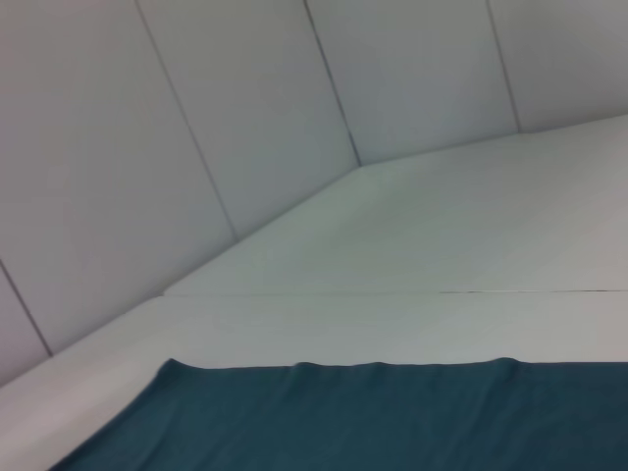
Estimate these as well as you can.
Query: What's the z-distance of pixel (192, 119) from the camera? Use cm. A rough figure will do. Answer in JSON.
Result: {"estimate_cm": 107}
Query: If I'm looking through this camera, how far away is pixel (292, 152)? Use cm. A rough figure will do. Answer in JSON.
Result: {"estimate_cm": 124}
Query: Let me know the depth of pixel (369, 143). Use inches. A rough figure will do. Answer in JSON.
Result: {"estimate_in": 53}
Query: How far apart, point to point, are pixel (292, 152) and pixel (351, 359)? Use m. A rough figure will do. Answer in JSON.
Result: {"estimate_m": 0.75}
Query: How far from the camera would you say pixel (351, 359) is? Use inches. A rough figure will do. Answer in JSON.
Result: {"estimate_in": 22}
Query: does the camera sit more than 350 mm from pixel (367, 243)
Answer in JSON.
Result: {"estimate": true}
